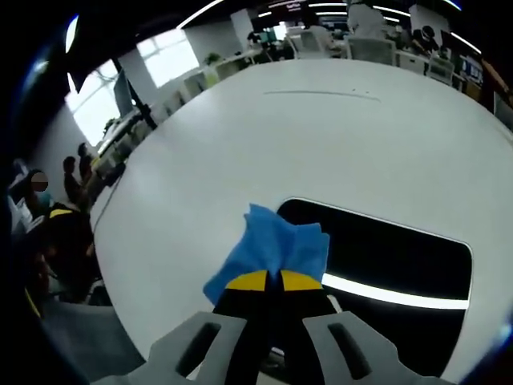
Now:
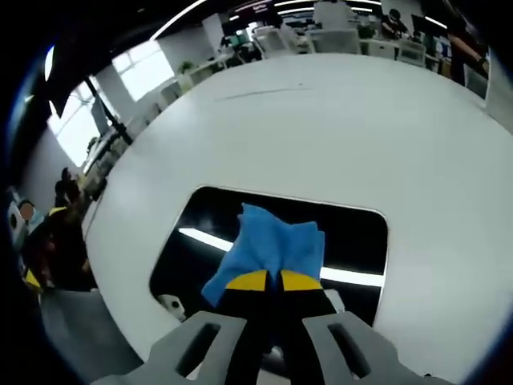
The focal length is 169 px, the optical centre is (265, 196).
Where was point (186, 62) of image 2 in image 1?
[212, 54]
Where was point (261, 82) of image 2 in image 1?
[318, 81]
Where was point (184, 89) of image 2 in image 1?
[210, 81]
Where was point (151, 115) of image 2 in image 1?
[172, 103]
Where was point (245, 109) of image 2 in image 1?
[315, 108]
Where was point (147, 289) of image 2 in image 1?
hidden
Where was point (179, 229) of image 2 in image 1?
hidden
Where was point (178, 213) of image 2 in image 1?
hidden
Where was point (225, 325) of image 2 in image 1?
on the gripper
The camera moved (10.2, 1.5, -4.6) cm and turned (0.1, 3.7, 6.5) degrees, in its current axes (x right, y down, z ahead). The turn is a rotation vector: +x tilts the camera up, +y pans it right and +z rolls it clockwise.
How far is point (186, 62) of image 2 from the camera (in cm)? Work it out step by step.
Same point in image 1: (212, 54)
Lens distortion: too large to triangulate
Depth by eye ≈ 281.1 cm
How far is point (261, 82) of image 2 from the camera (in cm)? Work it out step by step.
Same point in image 1: (318, 81)
Lens distortion: too large to triangulate
Depth by eye ≈ 44.5 cm
